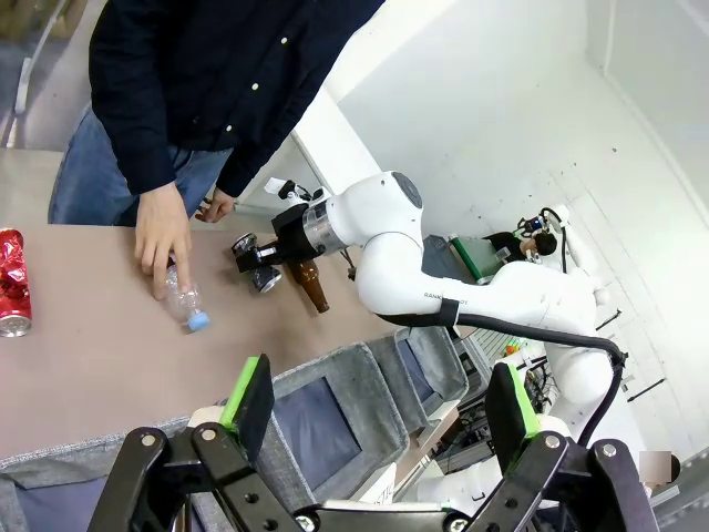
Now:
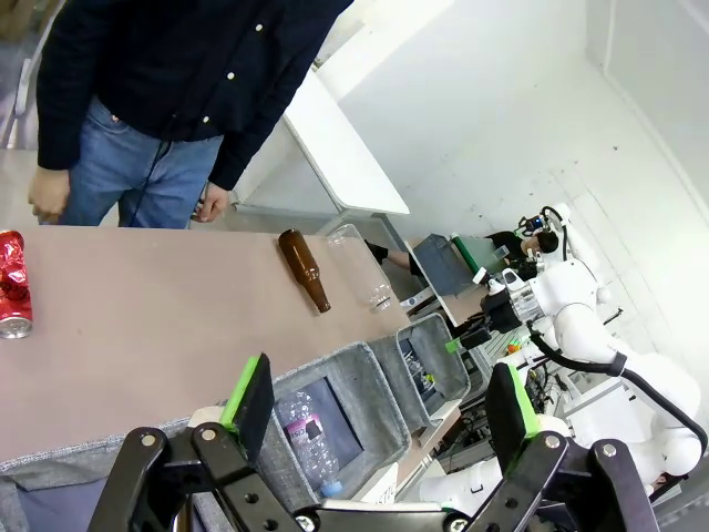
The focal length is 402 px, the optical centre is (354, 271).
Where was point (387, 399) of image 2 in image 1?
[385, 400]
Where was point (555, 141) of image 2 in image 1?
[554, 142]
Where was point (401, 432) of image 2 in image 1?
[399, 433]
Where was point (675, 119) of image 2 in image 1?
[674, 121]
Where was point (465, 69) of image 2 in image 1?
[465, 70]
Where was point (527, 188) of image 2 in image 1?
[527, 190]
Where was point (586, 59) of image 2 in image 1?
[586, 60]
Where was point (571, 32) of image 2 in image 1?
[570, 34]
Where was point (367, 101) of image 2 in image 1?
[366, 102]
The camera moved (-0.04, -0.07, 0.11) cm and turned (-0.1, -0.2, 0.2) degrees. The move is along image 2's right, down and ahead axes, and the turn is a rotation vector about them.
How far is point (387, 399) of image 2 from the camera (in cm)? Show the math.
Match in image 1: (385, 400)
Lens distortion: small
Without the rotation = (385, 400) rotated by (0.1, 0.2, -0.2) degrees = (387, 399)
Parallax in x = 387 - 387 = 0 px, too small to triangulate
Depth by eye: about 70.4 cm
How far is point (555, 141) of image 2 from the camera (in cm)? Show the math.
Match in image 1: (554, 142)
Lens distortion: too large to triangulate
Depth by eye: about 294.6 cm
